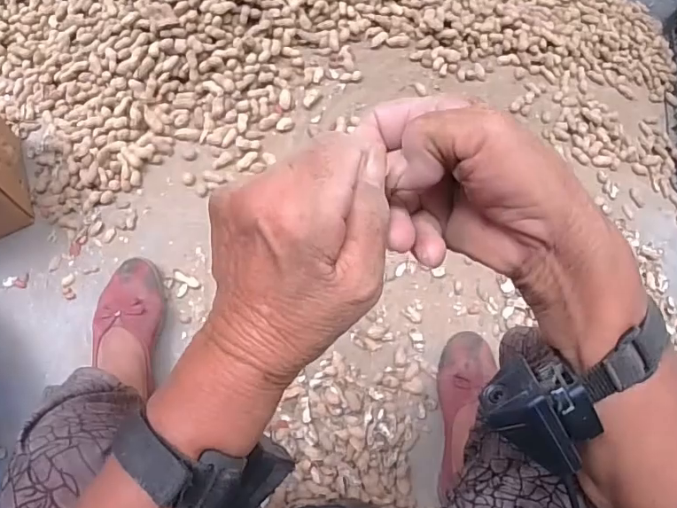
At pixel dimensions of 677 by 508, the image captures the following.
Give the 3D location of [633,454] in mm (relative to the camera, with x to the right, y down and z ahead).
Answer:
(156, 98, 241)

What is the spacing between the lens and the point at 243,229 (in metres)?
0.213

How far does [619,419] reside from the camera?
240 mm

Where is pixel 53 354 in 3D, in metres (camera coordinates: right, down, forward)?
(-0.374, 0.121, 0.636)

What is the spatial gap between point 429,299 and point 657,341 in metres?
0.499

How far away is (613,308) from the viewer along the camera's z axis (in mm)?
228

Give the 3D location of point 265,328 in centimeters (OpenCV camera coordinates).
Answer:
(-2.9, 3.0, 21.7)

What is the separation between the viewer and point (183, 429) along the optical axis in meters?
0.210

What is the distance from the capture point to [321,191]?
20.6 cm

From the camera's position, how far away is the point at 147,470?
0.660 feet

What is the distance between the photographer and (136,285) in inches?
24.63

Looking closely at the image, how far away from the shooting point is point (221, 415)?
0.703 feet

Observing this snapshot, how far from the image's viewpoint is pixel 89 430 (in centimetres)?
27.4
